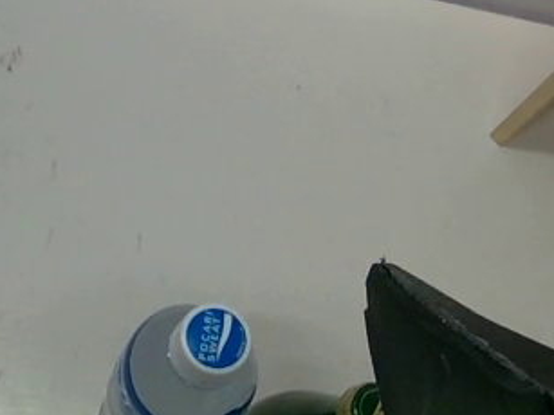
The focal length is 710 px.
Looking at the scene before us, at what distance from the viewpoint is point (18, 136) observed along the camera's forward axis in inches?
20.38

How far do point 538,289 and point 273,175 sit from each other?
234mm

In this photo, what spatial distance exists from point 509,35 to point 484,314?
0.312 metres

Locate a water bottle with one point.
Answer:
(179, 388)

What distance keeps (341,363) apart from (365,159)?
179mm

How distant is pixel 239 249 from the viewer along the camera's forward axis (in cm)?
53.2

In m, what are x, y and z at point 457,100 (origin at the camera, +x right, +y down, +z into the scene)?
(0.164, -0.099, 0.672)

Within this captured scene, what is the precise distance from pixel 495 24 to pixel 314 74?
8.73 inches

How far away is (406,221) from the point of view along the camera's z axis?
591mm

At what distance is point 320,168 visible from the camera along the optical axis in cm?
58.9

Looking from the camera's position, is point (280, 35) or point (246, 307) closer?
point (246, 307)

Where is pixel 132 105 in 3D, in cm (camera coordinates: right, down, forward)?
(-11.7, -8.3, 56.2)

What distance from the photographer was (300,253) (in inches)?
21.51

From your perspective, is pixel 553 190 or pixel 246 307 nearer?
pixel 246 307

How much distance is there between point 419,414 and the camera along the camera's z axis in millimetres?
119

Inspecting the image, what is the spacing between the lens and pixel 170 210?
0.529 meters

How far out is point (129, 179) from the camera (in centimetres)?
53.0
